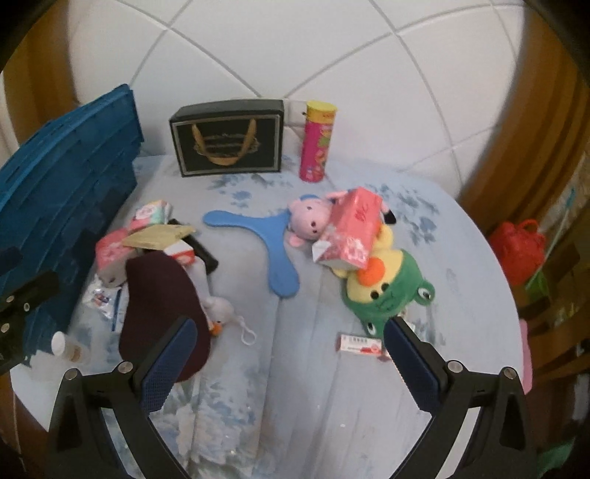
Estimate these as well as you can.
depth at the plush frog-hooded duck located at x=383, y=290	304 millimeters.
the spot at pixel x=228, y=216 depth value	463 millimeters.
deeper object, the spot at pixel x=389, y=77 vs the spot at pixel x=216, y=349	The spot at pixel x=389, y=77.
the spot at pixel x=449, y=218 z-depth	545 millimeters.
the spot at pixel x=434, y=318 camera range	364 millimeters.
the spot at pixel x=345, y=387 distance to camera	293 millimeters.
the spot at pixel x=186, y=81 distance from viewpoint	462 millimeters.
the spot at pixel x=434, y=318 distance from the plush frog-hooded duck located at x=383, y=290	175 millimeters.
